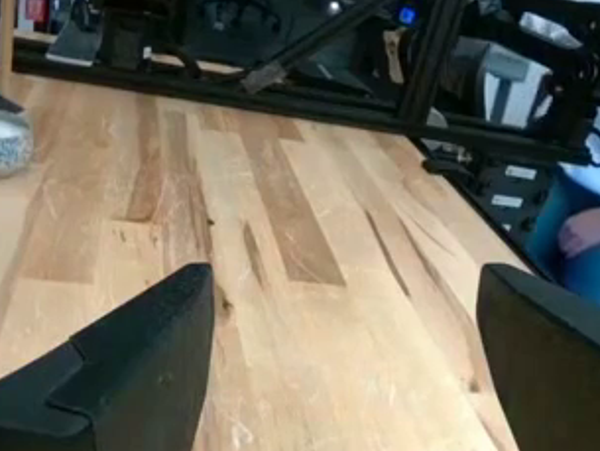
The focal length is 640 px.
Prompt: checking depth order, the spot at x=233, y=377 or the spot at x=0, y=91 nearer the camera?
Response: the spot at x=233, y=377

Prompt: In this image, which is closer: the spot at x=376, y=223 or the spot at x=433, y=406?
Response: the spot at x=433, y=406

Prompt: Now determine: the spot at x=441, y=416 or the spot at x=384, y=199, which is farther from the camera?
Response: the spot at x=384, y=199

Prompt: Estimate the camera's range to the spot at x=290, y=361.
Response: approx. 37.9 cm

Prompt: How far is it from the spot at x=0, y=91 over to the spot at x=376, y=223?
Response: approx. 37.6 cm

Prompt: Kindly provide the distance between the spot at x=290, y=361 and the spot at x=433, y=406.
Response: approx. 8.6 cm

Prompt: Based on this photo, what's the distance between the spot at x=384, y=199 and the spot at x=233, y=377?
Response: approx. 30.5 cm

